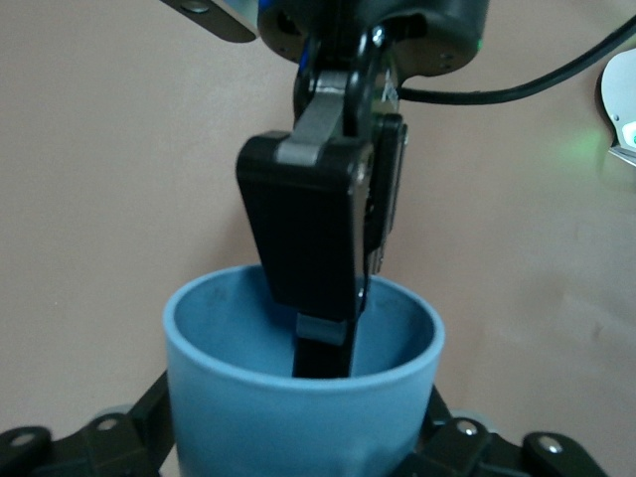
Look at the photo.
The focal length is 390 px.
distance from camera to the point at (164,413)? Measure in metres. Looks like 0.128 m.
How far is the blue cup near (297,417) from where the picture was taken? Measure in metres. The blue cup near (297,417) sits about 0.084 m away.
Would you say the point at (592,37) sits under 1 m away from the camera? Yes.
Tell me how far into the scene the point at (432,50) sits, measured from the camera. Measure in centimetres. Around 12.0 cm.
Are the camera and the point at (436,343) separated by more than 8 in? No.
